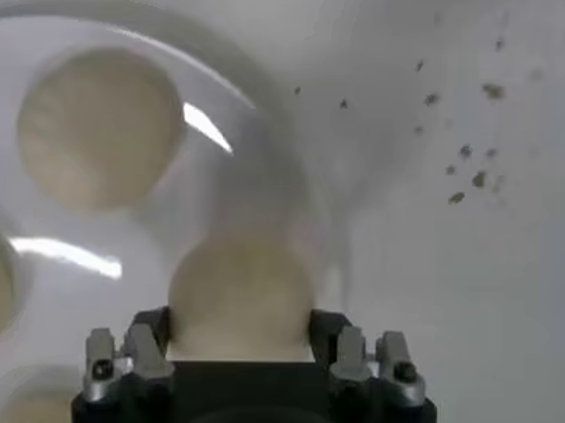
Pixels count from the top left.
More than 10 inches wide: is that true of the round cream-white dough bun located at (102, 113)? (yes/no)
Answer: no
